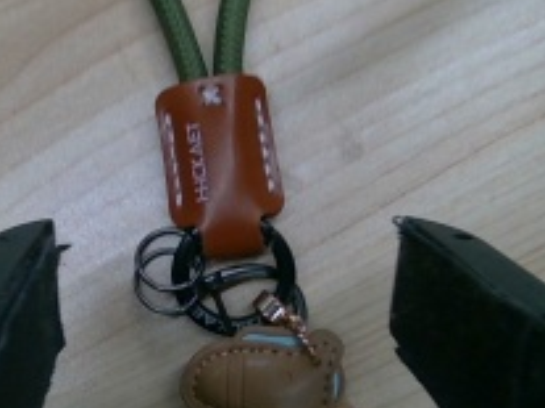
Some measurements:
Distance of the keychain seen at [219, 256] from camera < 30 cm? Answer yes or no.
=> yes
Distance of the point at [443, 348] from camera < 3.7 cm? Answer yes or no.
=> no
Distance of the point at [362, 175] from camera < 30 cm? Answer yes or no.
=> yes
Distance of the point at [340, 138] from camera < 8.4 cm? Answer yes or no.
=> no
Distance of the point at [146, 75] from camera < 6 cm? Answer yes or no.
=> no
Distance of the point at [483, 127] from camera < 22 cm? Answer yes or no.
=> yes
